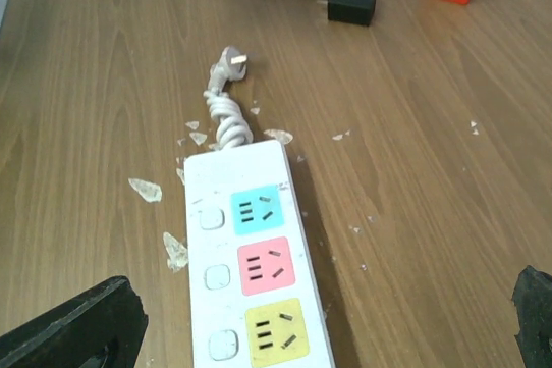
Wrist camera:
Operator: Suppose the lens is sharp at the distance of the socket @ (276, 326). Is the black adapter @ (350, 3) blurry from being in front of the focus or behind the focus?
Robot: behind the focus
Operator: A caption banner slides in from one edge of the photo. From which edge, top or bottom, must it come to cover the black adapter @ (350, 3) before the socket @ (276, 326)?
Robot: top
